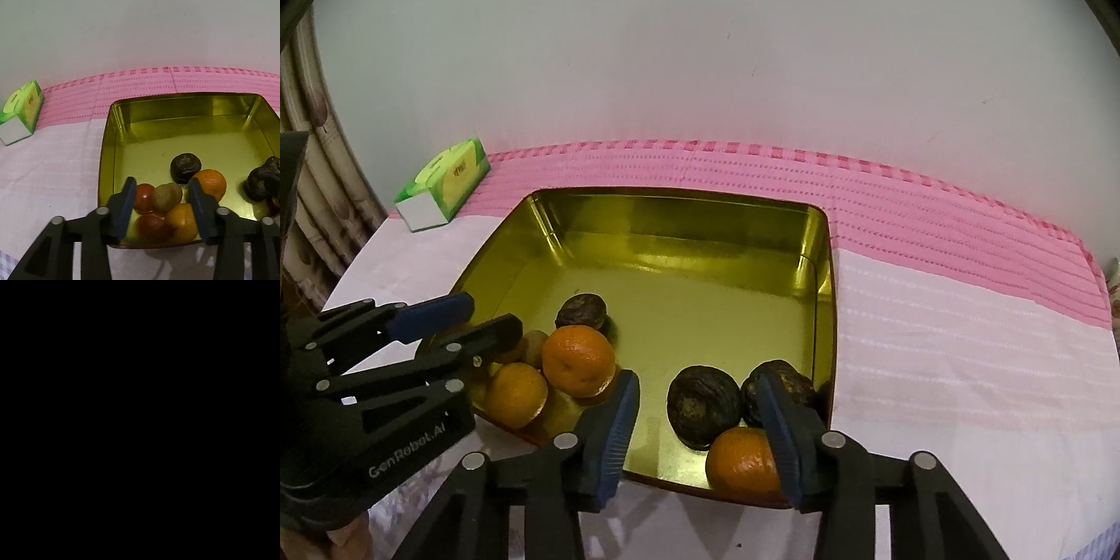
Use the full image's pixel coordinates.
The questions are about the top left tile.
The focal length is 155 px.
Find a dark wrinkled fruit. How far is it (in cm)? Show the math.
Location: (184, 167)
Endpoints: (172, 179), (195, 155)
Apparent size = sqrt((195 - 172)**2 + (179 - 155)**2) = 33 px
Real size ~ 3.8 cm
Distance from the camera = focal length * real size / apparent size = 155 * 3.8 / 33 = 17.8 cm
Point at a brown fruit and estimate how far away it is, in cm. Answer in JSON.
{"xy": [167, 196], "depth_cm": 12.9}
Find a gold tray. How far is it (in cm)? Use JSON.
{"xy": [186, 111], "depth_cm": 23.0}
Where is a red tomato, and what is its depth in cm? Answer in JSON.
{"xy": [144, 197], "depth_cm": 14.3}
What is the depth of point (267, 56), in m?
0.309
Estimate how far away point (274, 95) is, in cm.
28.4
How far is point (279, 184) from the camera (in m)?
0.104
